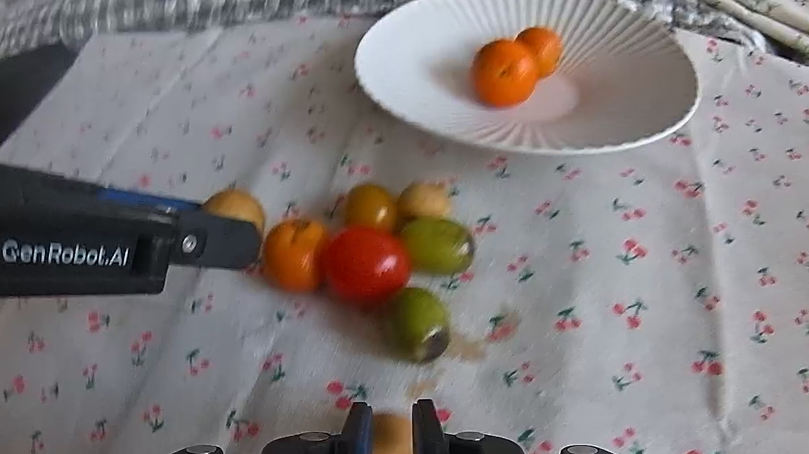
> Any idea how wide the red tomato seen at x=367, y=265 is in m? Just the number.
0.039
> Where along the depth axis is the white ribbed plate seen at x=624, y=88, counting from the camera in m? Just the number.
0.292
> Give an estimate of the distance between the white ribbed plate seen at x=624, y=88 and the red tomato seen at x=367, y=265. Answer in m. Just the number.
0.210
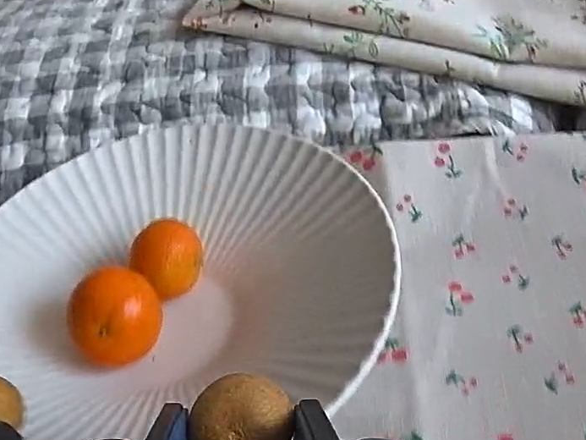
> Any idea how wide the mandarin seen at x=112, y=308 is in m? Just the number.
0.042
> Where along the depth axis is the mandarin seen at x=112, y=308, counting from the camera in m? Just the number.
0.262
> Give an estimate of the distance between the white ribbed plate seen at x=291, y=300 and the mandarin seen at x=112, y=308. Answer in m. Just the number.
0.076
